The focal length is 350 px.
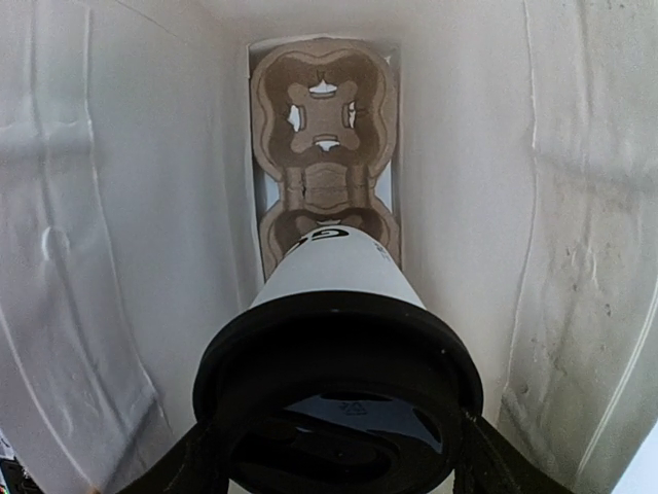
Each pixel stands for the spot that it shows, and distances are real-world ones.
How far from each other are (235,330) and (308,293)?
2.0 centimetres

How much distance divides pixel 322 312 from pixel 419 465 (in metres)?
0.048

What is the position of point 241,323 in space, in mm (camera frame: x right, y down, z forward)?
(-22, 19, 80)

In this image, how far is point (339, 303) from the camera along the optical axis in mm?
79

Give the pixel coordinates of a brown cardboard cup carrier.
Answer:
(325, 125)

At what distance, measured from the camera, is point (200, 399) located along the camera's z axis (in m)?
0.081

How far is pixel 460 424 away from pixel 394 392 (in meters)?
0.022

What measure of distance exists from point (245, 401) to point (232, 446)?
0.045ft

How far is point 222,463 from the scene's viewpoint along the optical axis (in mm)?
74

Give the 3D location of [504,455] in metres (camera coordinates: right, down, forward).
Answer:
(0.038, 0.047, 0.061)

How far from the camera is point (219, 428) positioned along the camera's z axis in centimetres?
7.1

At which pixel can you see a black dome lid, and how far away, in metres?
(340, 396), 0.070 metres

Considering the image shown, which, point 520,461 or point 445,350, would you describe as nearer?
point 520,461

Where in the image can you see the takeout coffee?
(340, 276)

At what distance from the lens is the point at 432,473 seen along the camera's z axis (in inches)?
3.00

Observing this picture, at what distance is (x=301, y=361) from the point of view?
72 millimetres

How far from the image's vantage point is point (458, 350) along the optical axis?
8.1cm

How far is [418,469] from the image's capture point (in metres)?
0.076
